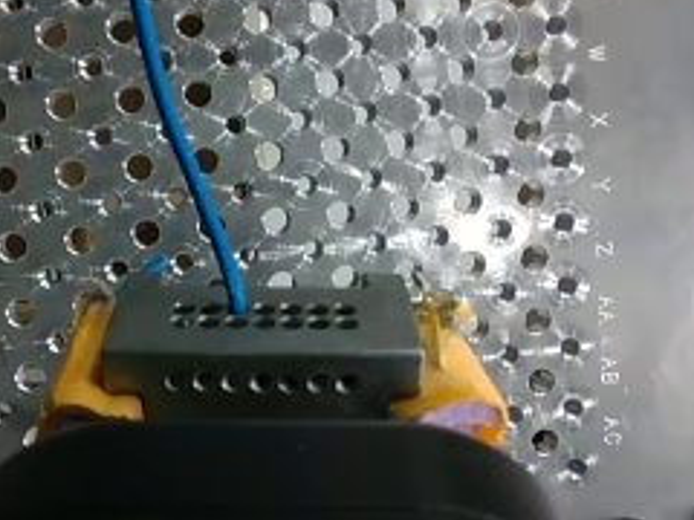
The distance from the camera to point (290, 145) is 26.3 cm.
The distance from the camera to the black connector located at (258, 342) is 11.7 cm.
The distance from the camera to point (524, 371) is 28.5 cm.
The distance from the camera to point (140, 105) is 25.6 cm.
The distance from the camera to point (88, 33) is 24.8 cm.
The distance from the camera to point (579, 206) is 28.2 cm.
